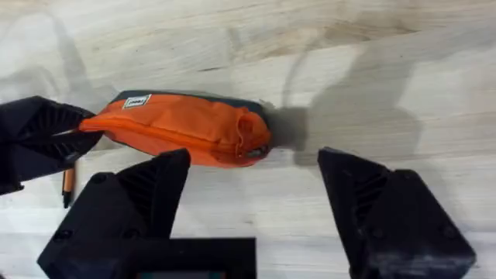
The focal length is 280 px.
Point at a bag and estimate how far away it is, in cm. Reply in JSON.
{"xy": [160, 122], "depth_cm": 29.2}
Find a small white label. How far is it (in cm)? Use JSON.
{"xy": [135, 101], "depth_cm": 35.3}
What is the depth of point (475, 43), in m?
0.281
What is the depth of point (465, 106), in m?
0.293
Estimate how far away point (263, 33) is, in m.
0.335
